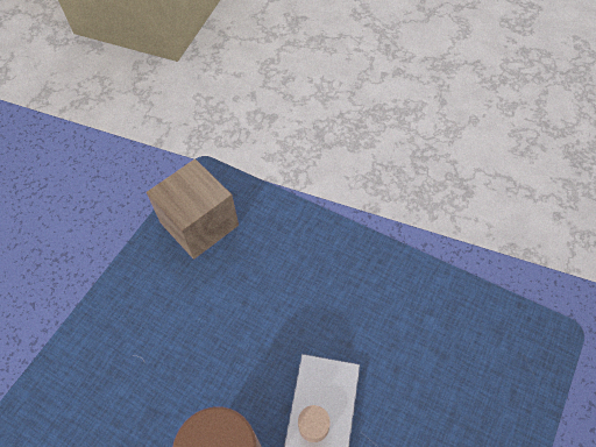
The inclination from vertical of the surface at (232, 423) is 90°.
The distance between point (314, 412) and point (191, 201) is 151 millimeters.
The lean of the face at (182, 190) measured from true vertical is 90°.
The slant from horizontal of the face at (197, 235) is 90°.
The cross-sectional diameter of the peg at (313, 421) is 18 millimeters.
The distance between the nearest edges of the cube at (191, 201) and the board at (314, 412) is 101 millimeters.
